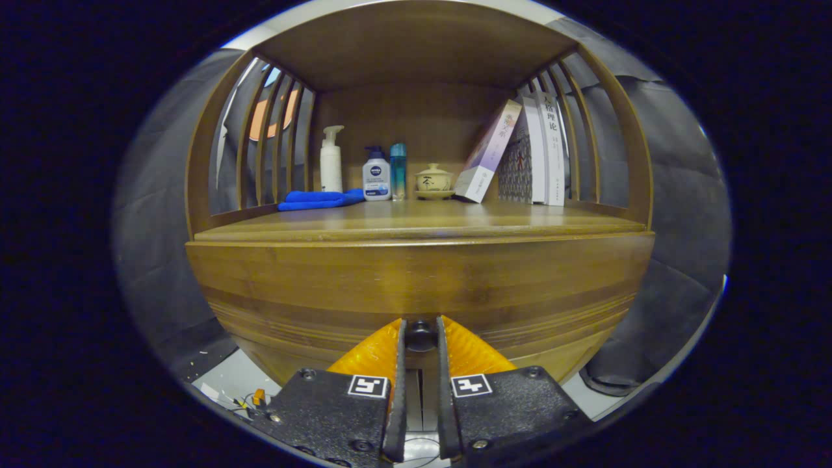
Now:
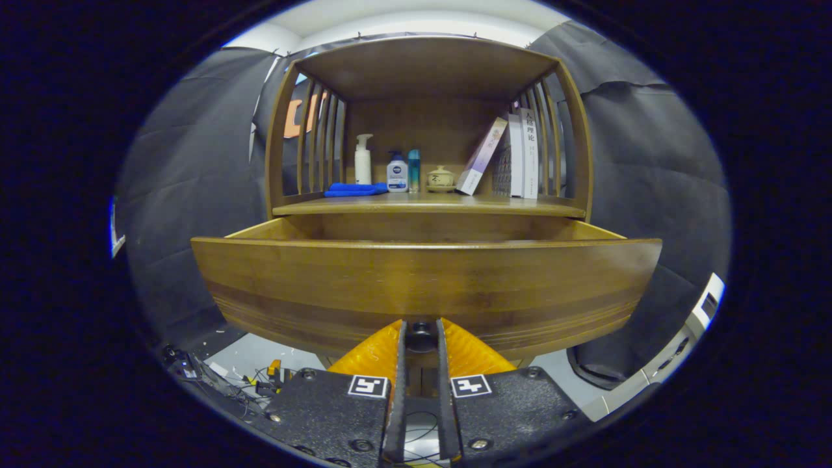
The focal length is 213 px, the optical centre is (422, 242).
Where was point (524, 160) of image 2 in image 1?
[547, 155]
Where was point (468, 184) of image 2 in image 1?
[476, 188]
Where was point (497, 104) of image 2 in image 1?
[501, 92]
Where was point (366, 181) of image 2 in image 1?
[335, 187]
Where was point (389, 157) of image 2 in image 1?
[365, 155]
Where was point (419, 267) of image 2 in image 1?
moved
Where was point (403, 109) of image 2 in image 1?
[385, 97]
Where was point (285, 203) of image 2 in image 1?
[218, 224]
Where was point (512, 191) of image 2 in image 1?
[533, 196]
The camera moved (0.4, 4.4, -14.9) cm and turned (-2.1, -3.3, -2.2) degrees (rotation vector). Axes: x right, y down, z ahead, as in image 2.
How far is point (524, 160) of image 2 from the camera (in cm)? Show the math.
In image 1: (547, 155)
Lens distortion: too large to triangulate
Depth by eye ≈ 43.0 cm
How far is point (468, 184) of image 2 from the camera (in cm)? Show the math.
In image 1: (476, 188)
Lens distortion: too large to triangulate
Depth by eye ≈ 47.5 cm
